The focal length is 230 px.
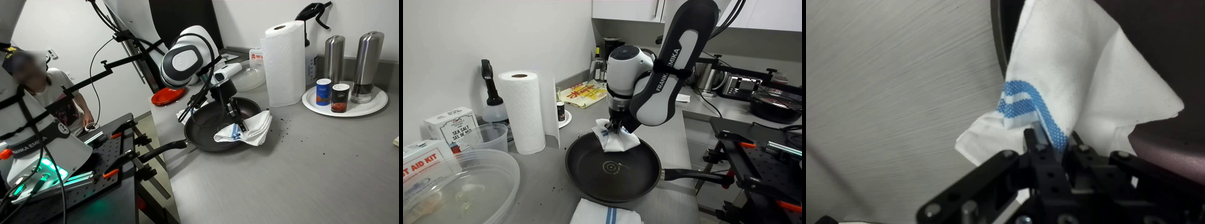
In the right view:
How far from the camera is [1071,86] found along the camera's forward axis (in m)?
0.146

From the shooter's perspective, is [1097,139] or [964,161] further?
[964,161]

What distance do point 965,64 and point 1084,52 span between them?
0.133 metres

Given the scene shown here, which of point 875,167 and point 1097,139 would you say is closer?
point 1097,139

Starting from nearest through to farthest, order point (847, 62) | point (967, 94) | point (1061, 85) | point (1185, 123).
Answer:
point (1061, 85) < point (1185, 123) < point (967, 94) < point (847, 62)

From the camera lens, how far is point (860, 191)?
0.510 m

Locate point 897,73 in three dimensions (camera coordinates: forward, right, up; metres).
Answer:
(0.280, -0.133, 0.049)

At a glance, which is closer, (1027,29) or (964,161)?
(1027,29)

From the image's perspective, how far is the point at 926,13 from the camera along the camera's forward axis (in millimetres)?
224

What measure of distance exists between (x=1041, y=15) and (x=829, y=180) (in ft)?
2.095

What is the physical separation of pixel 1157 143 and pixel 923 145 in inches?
11.38

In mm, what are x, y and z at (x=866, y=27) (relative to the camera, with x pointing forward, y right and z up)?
(258, -157, 97)

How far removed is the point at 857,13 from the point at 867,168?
303 mm

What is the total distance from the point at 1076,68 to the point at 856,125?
14.53 inches

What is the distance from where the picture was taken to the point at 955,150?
0.317 meters

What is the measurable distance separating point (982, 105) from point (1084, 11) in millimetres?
150

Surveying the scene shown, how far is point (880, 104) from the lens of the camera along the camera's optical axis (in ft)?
1.061

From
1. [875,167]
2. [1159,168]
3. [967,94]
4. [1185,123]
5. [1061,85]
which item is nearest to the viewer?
[1159,168]

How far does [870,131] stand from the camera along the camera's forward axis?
0.369 meters

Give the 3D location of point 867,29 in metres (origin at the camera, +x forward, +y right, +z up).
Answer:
(0.260, -0.158, 0.095)

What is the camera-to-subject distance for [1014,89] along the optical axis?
15.7 centimetres

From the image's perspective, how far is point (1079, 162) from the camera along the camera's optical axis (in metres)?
0.119

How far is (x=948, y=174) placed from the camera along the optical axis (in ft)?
1.153
